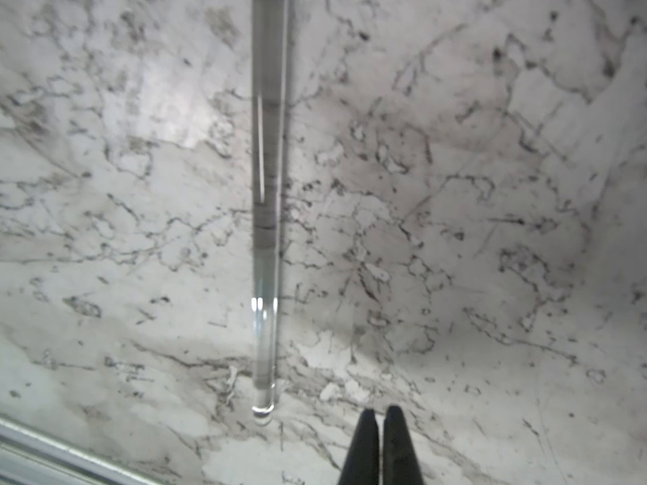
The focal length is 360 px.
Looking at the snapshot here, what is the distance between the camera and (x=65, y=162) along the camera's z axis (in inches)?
3.84

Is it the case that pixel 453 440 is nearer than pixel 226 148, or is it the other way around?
pixel 226 148

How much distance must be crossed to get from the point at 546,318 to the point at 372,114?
7.0 centimetres

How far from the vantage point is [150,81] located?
0.08 m

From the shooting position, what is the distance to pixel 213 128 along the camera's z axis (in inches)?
3.37

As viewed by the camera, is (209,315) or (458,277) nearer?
(458,277)

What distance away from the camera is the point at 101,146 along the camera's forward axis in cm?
9.4

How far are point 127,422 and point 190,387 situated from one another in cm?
3.4

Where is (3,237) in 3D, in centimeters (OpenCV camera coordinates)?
(-8.7, -0.2, 11.3)

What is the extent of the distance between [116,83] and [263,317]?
0.07m

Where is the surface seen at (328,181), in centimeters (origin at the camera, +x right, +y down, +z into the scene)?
(0.2, -1.4, 8.6)

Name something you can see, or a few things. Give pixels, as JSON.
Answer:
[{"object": "clear stick", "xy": [269, 169]}]

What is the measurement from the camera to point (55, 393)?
14.3 centimetres

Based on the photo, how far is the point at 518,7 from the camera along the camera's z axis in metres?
0.06

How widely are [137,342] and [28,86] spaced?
0.07 metres

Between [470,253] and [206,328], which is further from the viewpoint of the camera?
[206,328]

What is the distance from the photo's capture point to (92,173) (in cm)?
9.7

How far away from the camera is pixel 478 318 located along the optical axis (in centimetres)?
9.5
